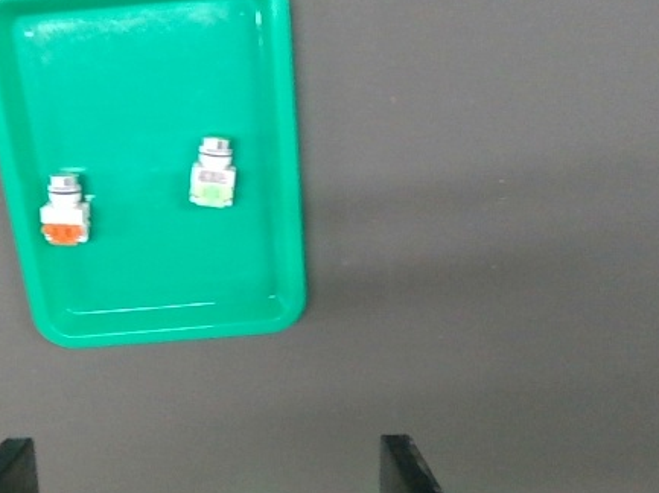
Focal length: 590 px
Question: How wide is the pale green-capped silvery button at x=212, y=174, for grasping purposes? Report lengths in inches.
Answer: Approx. 1.5 inches.

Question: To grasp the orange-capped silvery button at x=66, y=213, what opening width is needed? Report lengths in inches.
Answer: Approx. 1.7 inches.

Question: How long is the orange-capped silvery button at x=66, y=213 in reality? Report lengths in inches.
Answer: Approx. 2.6 inches.

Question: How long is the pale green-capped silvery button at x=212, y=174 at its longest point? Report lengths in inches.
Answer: Approx. 2.5 inches.

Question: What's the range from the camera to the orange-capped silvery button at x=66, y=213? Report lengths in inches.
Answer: Approx. 21.3 inches.

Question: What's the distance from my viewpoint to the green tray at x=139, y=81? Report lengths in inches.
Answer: Approx. 20.8 inches.

